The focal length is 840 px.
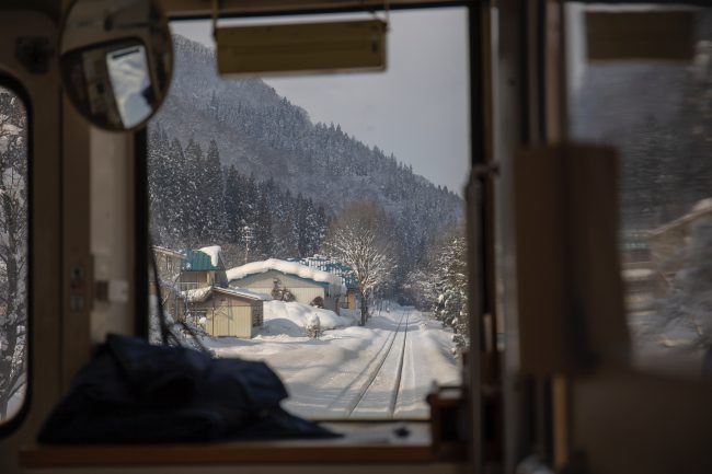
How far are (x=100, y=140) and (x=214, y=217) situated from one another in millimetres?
543

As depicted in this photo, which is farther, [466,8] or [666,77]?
[466,8]

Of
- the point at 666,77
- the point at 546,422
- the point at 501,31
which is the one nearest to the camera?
the point at 666,77

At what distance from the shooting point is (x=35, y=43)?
3064 mm

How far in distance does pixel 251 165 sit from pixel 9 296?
5.33 feet

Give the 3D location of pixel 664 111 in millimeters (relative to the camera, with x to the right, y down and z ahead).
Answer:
(536, -219, 1453)

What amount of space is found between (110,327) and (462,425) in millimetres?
1307

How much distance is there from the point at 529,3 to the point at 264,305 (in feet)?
5.82

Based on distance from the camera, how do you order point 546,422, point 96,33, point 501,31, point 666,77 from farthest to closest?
point 96,33 → point 501,31 → point 546,422 → point 666,77

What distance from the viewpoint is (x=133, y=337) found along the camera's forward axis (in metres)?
2.89

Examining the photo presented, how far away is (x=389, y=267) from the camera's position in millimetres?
3219

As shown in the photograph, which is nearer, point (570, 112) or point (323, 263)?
point (570, 112)

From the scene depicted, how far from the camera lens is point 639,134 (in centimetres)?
144

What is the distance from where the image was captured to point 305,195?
3322mm

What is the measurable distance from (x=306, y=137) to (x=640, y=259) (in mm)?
2109

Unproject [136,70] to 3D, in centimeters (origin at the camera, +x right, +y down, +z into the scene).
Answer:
(-76, -57, 288)

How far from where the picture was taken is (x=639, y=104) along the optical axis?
145 centimetres

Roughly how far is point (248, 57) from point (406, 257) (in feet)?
3.12

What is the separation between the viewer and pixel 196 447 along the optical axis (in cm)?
250

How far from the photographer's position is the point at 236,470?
2.48 meters

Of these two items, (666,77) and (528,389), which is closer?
(666,77)

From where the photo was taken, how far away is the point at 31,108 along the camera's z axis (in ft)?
10.1

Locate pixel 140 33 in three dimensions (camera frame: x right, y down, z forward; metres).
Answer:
(-0.74, -0.70, 2.87)
